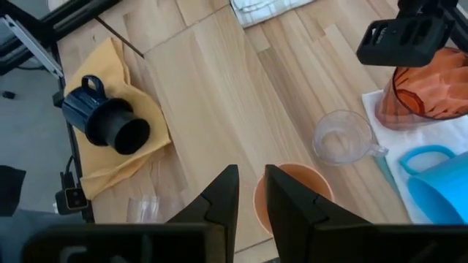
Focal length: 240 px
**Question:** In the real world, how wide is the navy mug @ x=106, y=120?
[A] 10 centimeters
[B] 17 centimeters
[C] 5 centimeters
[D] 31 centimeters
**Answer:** [A] 10 centimeters

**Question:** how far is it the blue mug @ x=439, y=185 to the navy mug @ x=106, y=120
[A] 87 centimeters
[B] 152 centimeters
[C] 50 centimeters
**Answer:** [C] 50 centimeters

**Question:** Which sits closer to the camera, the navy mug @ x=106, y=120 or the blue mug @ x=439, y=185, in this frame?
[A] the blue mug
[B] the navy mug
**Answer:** [A] the blue mug

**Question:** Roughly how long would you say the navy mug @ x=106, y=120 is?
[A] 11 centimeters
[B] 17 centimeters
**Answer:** [B] 17 centimeters

